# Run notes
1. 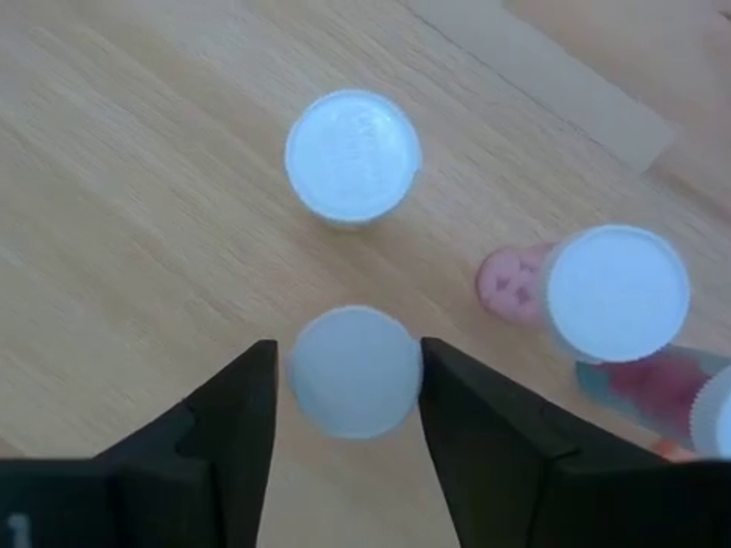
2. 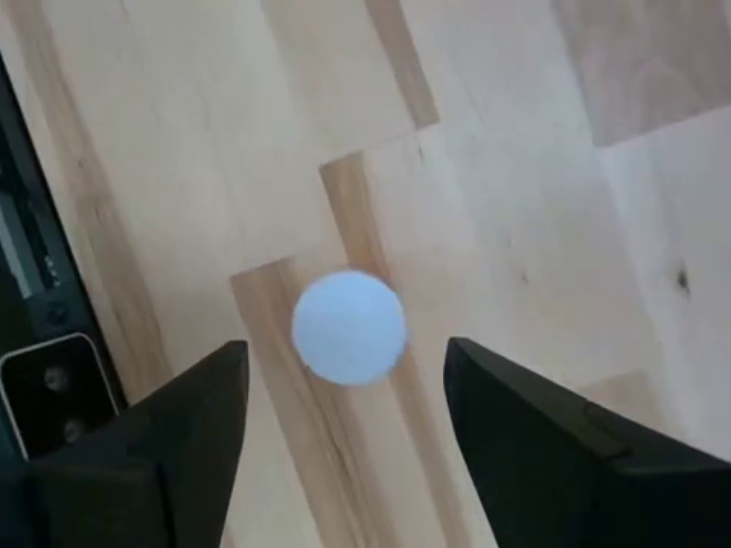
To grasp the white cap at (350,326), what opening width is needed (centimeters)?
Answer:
A gripper closing on the white cap at (350,326) needs an opening of about 2.6 cm.
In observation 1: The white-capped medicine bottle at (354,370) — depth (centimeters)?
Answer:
The camera sees the white-capped medicine bottle at (354,370) at a depth of 9.5 cm.
